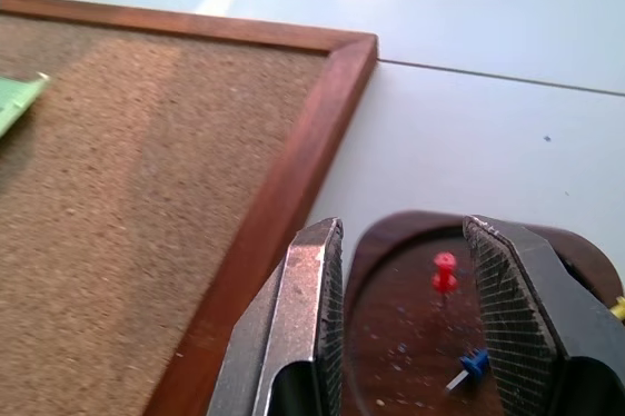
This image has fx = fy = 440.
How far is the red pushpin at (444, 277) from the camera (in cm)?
14.7
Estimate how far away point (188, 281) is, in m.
0.156
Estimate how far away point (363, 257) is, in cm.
15.6
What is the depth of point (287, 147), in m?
0.186
